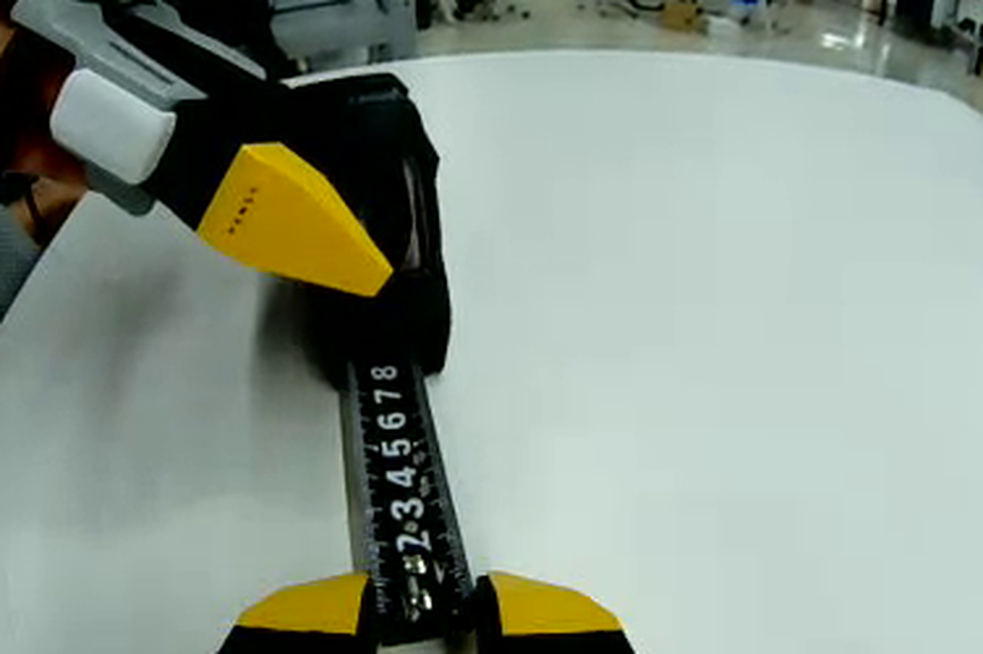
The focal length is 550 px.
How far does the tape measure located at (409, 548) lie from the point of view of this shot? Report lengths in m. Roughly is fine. The depth is 0.11 m.
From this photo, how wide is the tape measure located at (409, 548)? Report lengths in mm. That'd be about 25 mm.
